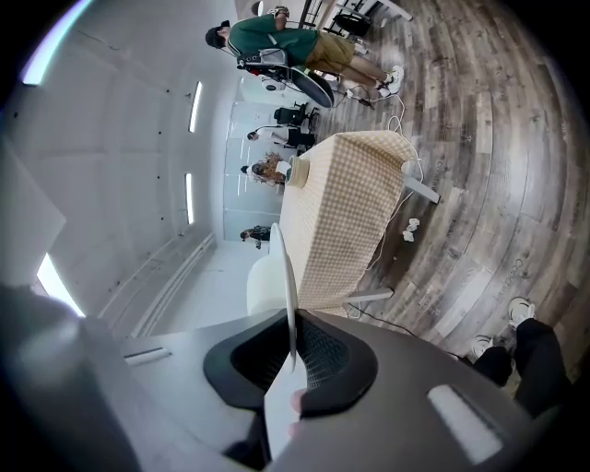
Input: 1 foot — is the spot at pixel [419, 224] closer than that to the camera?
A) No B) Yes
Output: A
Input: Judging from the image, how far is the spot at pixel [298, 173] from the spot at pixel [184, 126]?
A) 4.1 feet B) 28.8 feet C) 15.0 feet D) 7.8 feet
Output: C
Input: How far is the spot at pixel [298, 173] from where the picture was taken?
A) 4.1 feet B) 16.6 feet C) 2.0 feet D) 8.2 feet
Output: C
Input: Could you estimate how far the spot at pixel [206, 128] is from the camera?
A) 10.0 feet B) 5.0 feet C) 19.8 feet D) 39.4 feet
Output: A
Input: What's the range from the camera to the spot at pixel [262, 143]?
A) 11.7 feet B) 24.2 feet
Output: A
